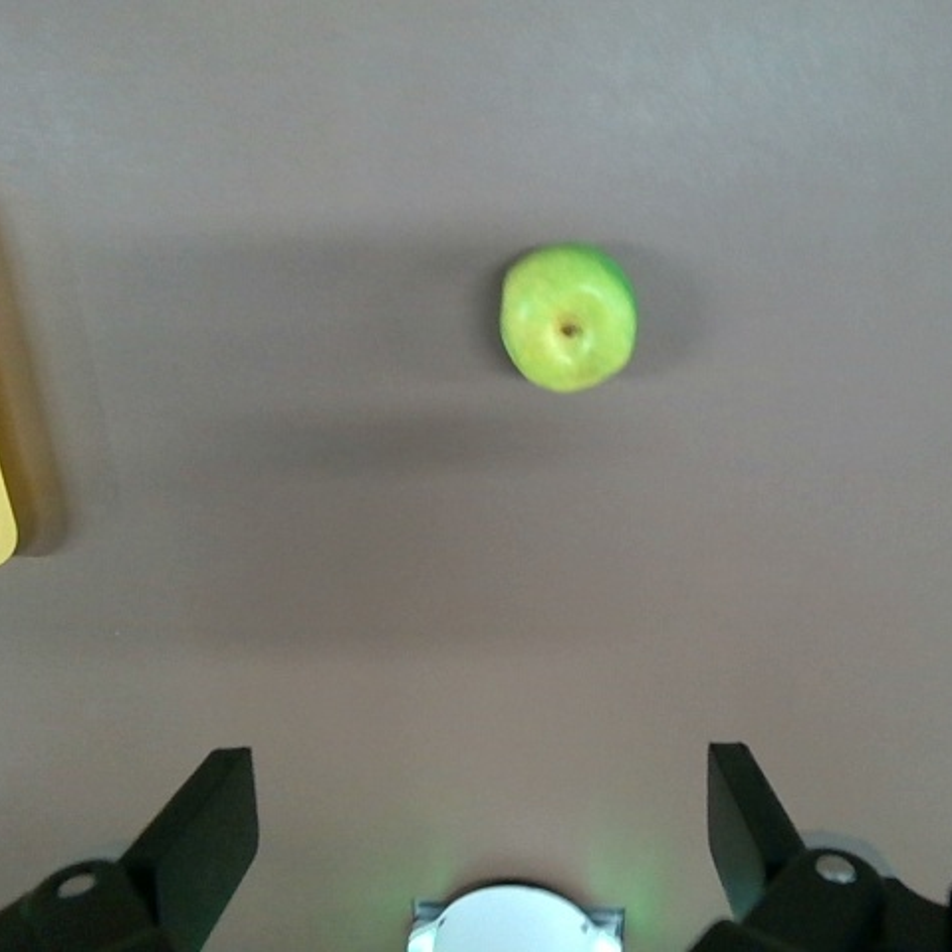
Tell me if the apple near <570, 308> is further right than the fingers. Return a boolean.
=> True
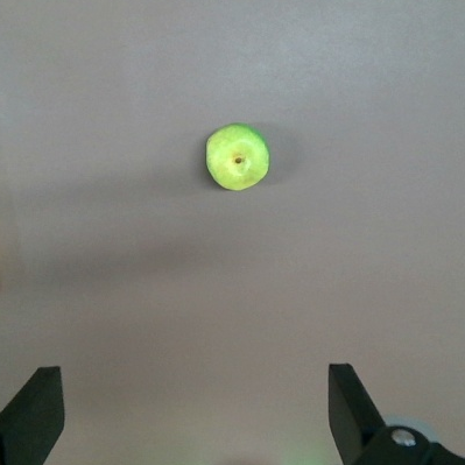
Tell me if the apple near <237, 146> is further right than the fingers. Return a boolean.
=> True
